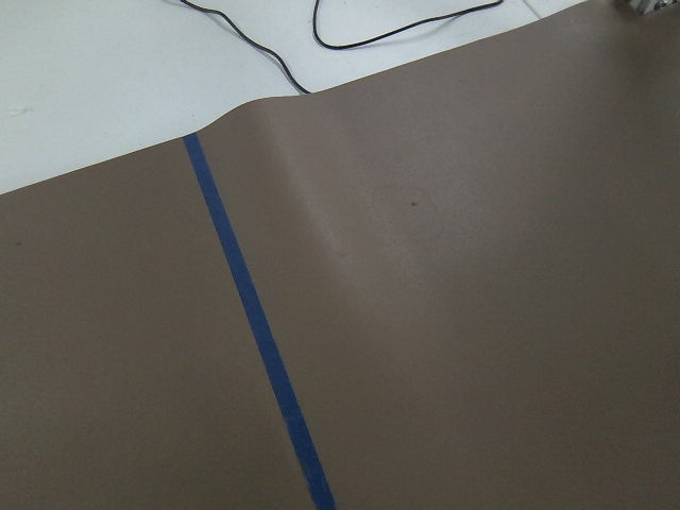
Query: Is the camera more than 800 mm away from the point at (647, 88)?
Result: no
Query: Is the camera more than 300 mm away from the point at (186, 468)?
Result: no
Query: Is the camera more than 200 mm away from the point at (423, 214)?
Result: yes
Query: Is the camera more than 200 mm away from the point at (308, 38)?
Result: yes
